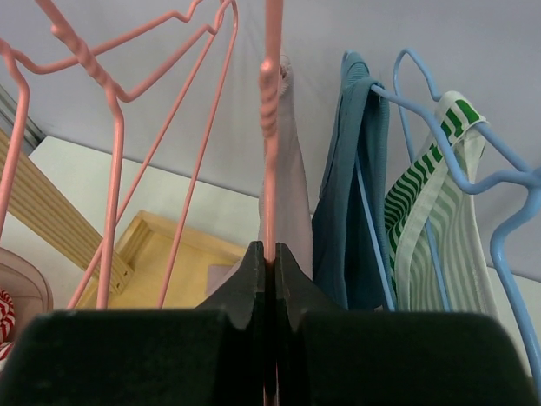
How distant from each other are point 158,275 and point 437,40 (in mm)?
525

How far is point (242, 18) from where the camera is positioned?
0.36 meters

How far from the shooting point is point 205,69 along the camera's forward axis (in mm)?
444

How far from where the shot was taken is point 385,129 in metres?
0.22

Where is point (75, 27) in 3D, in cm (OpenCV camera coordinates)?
(-26.0, -23.5, 45.4)

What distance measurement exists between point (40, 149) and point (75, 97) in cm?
22.4

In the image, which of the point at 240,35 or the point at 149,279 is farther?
the point at 149,279

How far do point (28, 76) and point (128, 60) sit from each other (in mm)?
254

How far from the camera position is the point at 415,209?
0.23 metres

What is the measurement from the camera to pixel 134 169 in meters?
0.71

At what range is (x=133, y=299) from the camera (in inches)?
22.32

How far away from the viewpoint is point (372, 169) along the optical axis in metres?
0.25

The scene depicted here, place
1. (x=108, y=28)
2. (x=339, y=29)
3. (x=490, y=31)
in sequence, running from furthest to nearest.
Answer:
(x=108, y=28), (x=339, y=29), (x=490, y=31)

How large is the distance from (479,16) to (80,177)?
716mm

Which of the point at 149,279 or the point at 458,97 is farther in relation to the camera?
the point at 149,279

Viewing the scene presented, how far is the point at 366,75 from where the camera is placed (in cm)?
23.9

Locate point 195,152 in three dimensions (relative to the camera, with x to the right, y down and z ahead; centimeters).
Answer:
(-13.5, -9.1, 61.9)
